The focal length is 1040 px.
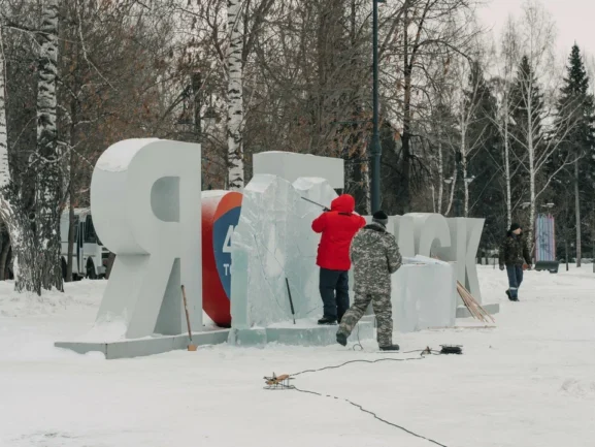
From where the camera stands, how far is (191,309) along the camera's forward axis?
45.1ft

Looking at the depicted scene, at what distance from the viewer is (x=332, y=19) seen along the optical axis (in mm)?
27422

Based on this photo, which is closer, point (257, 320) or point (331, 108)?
point (257, 320)

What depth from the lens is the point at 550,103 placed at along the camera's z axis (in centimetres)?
4879

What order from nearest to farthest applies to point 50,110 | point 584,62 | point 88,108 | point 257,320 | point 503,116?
point 257,320 < point 50,110 < point 88,108 < point 503,116 < point 584,62

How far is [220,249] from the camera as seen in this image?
590 inches

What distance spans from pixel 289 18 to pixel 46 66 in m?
7.83

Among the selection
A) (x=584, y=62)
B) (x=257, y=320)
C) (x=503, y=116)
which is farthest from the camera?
(x=584, y=62)

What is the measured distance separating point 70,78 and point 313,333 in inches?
589

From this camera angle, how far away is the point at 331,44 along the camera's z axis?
1079 inches

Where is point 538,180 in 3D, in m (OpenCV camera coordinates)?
(14.73, -2.65, 63.26)

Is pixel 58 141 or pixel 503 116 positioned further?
pixel 503 116

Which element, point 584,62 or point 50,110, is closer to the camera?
point 50,110

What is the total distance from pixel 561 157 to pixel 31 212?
43.2 m

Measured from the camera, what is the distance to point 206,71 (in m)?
24.9

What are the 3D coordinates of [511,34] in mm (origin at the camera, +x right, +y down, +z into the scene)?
(10219, -8995, 49414)

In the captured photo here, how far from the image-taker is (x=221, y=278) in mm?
14963

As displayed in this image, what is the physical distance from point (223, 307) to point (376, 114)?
11.2 meters

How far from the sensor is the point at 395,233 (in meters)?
18.3

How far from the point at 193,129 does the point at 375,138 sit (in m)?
6.74

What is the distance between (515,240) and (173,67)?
10218 millimetres

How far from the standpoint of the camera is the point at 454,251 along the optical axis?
20.5 meters

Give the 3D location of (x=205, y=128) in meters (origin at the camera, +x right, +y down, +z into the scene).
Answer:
(-2.28, -2.36, 26.02)
